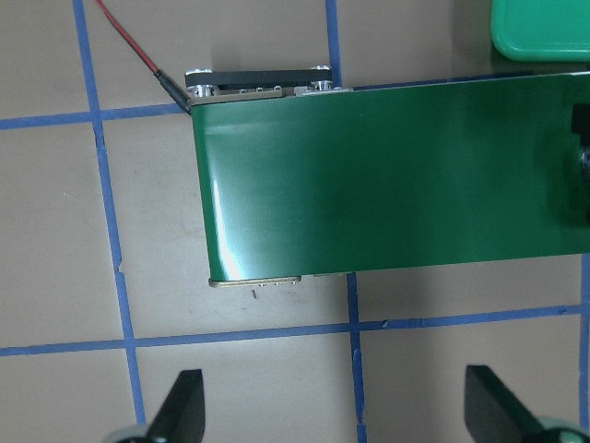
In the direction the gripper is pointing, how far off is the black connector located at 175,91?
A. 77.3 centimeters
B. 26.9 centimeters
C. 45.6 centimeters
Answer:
B. 26.9 centimeters
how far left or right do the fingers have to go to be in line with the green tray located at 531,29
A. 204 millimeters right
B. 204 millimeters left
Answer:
A. 204 millimeters right
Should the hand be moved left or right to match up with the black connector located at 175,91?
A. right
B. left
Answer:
B. left
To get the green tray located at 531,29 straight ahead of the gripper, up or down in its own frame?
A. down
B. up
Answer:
B. up
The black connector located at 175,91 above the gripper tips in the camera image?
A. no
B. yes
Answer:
B. yes
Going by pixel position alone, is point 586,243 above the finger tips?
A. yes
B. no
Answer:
A. yes
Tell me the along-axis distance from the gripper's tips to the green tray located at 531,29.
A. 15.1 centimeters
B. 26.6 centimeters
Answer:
B. 26.6 centimeters
